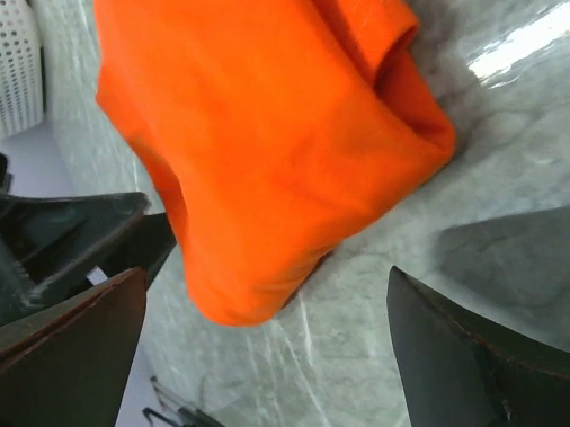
Moving forward 0.1 m along where it's aimed, does the hand stay short of the orange cloth seen at 263,87? (Y/N) N
So if I just push forward from here, do I pass within 0.02 m of the orange cloth seen at 263,87? (Y/N) N
